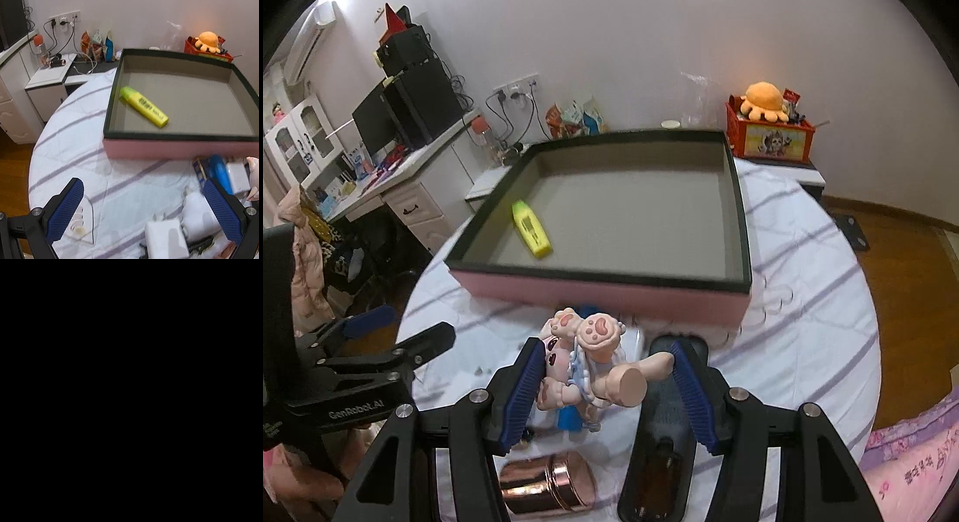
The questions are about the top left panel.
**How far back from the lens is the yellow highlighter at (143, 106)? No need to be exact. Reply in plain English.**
About 25 cm from the camera.

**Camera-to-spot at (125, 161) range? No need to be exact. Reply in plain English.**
Its depth is about 21 cm.

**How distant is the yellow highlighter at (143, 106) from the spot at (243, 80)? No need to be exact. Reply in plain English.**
About 25 cm.

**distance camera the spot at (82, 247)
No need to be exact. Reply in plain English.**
Roughly 14 cm from the viewpoint.

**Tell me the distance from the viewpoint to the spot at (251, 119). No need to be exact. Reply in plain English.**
That's 24 cm.

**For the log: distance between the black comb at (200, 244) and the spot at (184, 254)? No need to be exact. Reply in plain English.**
approx 4 cm

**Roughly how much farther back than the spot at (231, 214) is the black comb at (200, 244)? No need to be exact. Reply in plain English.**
Estimated 7 cm.

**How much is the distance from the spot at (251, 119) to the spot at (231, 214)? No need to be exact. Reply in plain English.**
They're about 28 cm apart.

